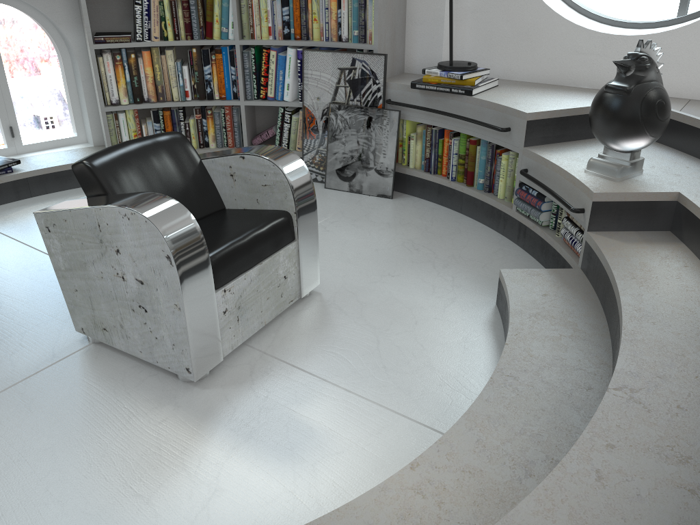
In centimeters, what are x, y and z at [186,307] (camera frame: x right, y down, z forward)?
(-54, 21, 201)

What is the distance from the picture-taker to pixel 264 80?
4.05 metres

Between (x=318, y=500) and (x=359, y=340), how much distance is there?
2.62ft

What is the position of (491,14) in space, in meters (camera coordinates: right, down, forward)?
(0.86, -1.40, 3.67)

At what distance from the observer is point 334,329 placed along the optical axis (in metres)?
2.50

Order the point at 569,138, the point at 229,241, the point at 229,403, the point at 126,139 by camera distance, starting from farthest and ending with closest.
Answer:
the point at 126,139 > the point at 569,138 > the point at 229,241 > the point at 229,403

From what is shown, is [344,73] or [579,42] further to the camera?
[344,73]

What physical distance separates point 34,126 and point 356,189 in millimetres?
28419

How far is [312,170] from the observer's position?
13.5 feet

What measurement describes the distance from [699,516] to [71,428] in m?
1.79

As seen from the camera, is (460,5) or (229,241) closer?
(229,241)

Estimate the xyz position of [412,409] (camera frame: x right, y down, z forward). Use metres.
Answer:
(0.21, 0.56, 2.06)

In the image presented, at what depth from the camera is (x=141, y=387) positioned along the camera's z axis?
2.17 metres

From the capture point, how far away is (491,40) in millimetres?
3727

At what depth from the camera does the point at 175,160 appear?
8.40 feet

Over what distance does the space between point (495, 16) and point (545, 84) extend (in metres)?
0.51

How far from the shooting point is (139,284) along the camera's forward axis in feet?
6.85

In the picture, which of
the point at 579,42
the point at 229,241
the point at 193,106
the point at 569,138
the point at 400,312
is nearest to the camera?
the point at 229,241

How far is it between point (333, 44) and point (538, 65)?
4.12 feet

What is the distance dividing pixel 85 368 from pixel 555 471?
1.72 metres

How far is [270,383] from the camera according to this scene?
218 cm

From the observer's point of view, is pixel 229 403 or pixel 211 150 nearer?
pixel 229 403

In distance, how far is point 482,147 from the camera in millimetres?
3369
